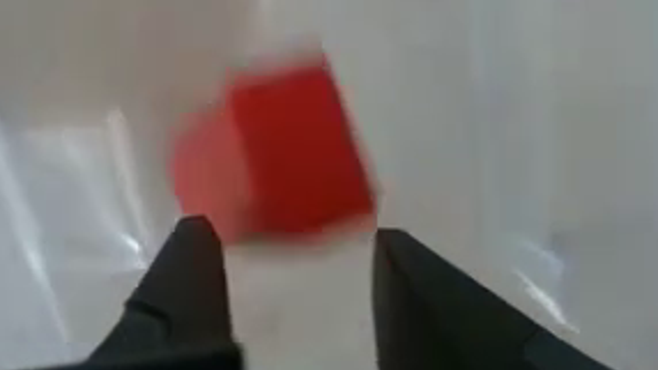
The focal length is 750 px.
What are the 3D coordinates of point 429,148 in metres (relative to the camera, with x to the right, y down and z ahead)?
(0.027, -0.010, 0.202)

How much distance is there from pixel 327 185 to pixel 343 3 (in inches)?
3.44

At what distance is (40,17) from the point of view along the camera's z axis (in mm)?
154

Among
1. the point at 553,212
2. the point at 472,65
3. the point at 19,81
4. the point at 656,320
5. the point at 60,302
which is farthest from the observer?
the point at 656,320

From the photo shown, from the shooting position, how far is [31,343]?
17.8cm

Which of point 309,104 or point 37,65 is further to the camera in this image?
point 37,65

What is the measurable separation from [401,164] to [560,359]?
0.131m

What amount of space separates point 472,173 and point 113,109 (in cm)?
10.0

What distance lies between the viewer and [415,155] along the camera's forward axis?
0.202 metres

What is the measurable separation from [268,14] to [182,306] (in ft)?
0.361

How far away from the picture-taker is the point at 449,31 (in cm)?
19.3

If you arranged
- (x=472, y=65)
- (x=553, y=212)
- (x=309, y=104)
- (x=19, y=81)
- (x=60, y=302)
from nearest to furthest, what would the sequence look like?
1. (x=309, y=104)
2. (x=19, y=81)
3. (x=60, y=302)
4. (x=472, y=65)
5. (x=553, y=212)

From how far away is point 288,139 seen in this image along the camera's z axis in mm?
105

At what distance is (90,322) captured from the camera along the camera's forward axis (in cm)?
18.3

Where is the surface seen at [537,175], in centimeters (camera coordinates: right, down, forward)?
(6.0, -0.3, 22.0)

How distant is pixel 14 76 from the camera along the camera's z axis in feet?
0.513

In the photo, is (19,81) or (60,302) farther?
(60,302)

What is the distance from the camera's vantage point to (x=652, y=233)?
0.804 feet

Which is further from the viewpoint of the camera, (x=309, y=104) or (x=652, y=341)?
(x=652, y=341)

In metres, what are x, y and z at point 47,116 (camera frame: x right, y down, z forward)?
(-0.063, -0.015, 0.162)

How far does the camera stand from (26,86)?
158 mm

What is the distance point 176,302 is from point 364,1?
120 mm

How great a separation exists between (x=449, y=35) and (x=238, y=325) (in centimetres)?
9.4
